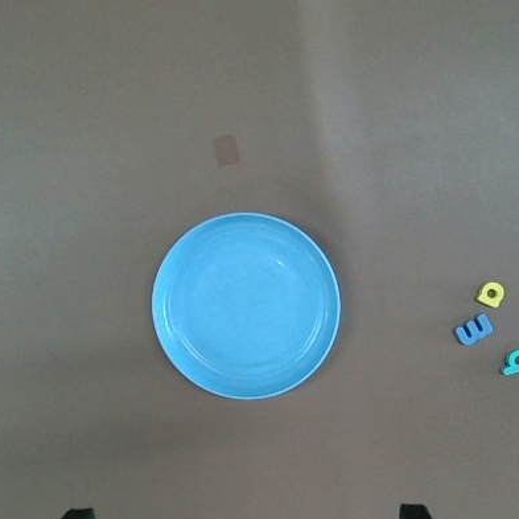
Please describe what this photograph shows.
The photograph shows a round blue plate on a plain brownish surface, with a few small colourful letter-shaped pieces near the right edge.
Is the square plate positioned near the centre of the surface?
The plate near the centre is round, not square.
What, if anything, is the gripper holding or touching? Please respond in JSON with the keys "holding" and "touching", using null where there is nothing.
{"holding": null, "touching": null}
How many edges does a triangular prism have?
Nine edges
Hey, how wide's the blue plate at (246, 304) (cm)? No need to be exact. Just the number.
20
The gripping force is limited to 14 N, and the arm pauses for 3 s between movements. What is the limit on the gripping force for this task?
The gripping force is limited to 14 N.
